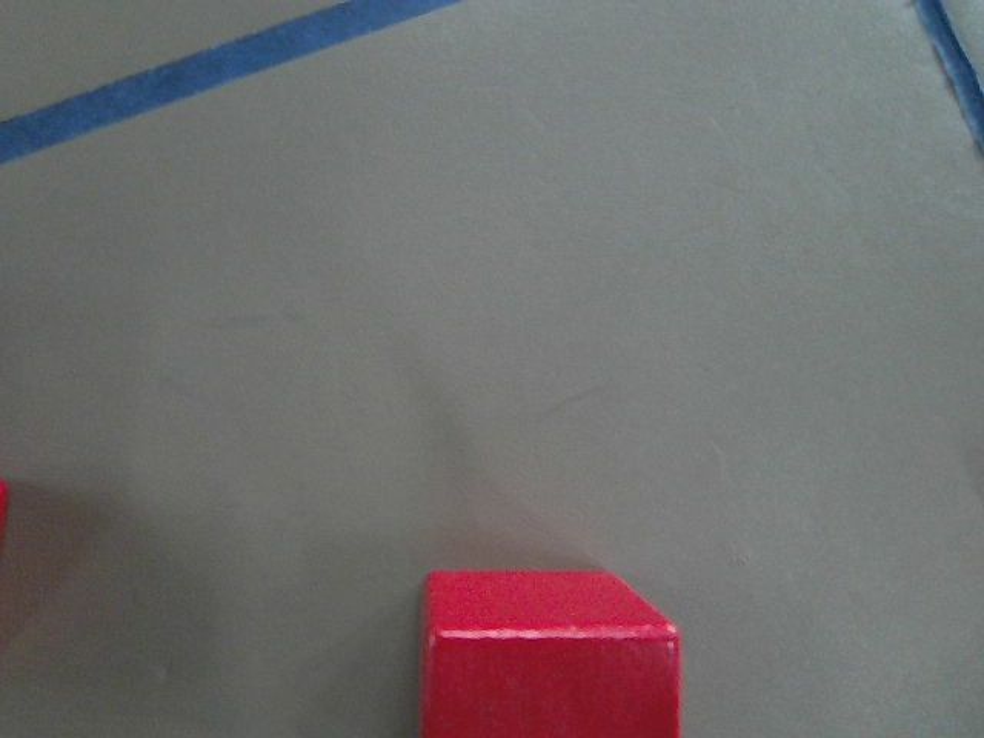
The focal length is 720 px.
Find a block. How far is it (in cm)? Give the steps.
Location: (534, 654)
Edge pixels: (422, 654), (680, 654)
Span in the image = 680 − 422 = 258 px
Physical span ≈ 5.0 cm
Distance = focal length × physical span / span in the image = 720 × 5.0 / 258 = 14.0 cm
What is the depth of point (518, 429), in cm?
18.8
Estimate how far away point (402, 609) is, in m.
0.183
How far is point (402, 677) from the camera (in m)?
0.182
